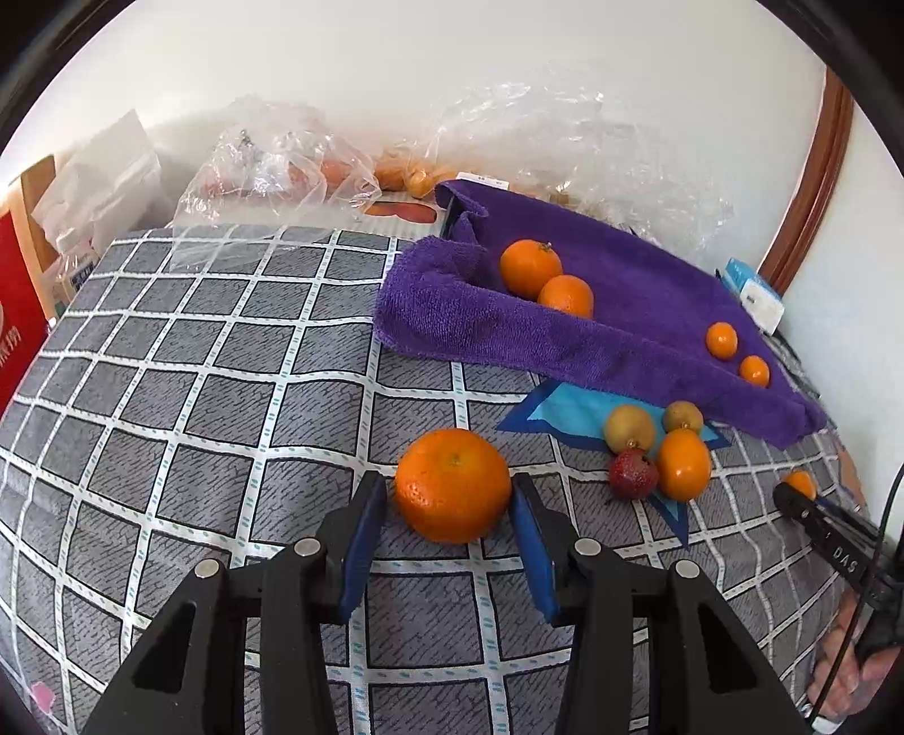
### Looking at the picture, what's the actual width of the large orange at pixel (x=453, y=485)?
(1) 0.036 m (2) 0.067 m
(1) 0.036 m

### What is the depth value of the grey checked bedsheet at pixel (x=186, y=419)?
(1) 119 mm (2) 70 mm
(1) 119 mm

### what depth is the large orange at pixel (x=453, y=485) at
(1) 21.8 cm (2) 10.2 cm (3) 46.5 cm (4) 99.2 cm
(2) 10.2 cm

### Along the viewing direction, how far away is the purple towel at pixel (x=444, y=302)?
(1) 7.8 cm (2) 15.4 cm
(2) 15.4 cm

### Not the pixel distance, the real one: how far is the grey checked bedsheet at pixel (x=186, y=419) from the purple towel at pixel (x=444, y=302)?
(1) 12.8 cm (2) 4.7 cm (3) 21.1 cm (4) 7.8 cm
(1) 12.8 cm

